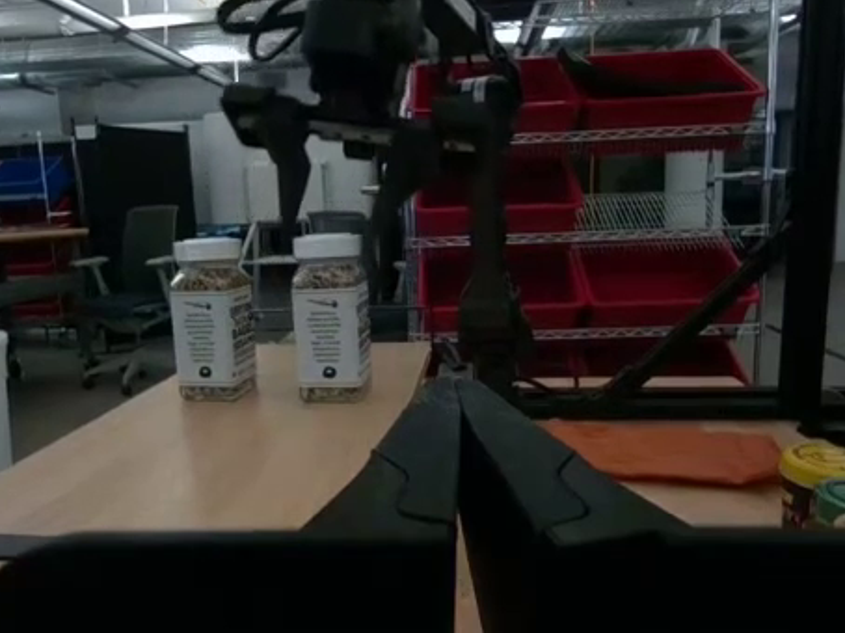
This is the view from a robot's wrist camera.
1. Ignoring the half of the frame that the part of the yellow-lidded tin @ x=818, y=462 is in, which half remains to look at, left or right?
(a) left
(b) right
(a)
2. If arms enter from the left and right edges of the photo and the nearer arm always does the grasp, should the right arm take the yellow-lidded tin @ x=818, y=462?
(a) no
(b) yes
(b)
